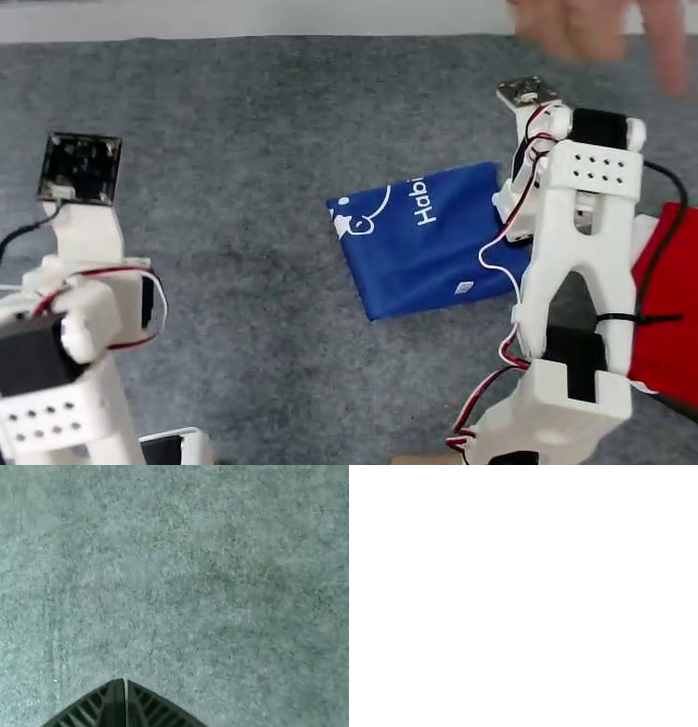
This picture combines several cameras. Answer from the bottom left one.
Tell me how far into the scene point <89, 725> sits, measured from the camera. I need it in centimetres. 10.5 cm, roughly.
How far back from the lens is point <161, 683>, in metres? Roughly 0.279 m from the viewpoint.
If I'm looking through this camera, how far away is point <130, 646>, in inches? Somewhere near 11.3 in.
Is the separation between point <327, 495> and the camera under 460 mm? yes
